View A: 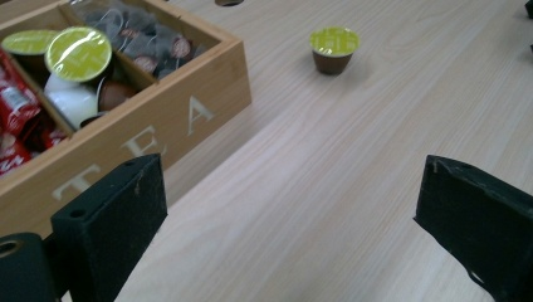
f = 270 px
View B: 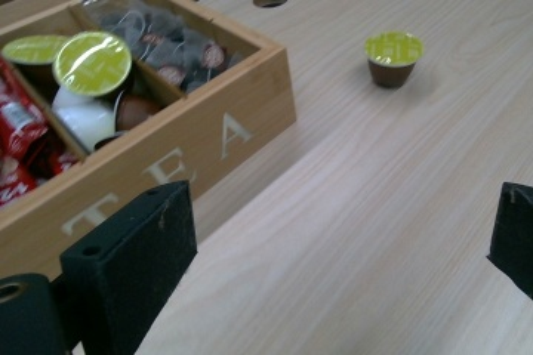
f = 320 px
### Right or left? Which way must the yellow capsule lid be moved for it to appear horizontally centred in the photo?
right

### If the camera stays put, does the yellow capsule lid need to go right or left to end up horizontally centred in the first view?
right

